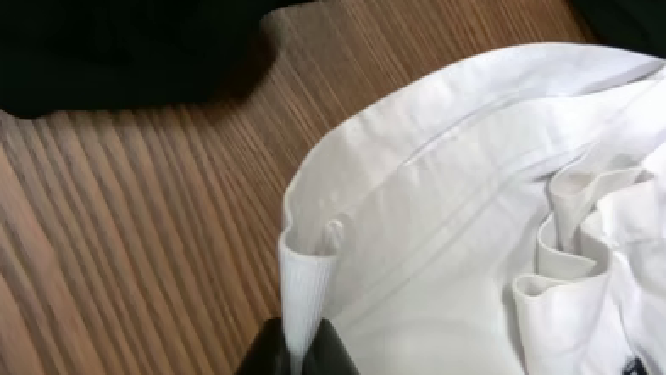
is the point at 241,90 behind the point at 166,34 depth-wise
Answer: Yes.
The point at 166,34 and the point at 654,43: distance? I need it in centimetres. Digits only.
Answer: 21.4
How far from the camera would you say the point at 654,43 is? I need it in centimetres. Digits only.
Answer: 25.0
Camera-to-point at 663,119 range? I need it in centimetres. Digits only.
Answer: 24.9
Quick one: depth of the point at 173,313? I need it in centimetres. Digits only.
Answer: 21.8
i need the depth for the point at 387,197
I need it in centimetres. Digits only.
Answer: 22.2
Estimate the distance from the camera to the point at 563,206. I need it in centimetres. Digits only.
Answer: 23.7
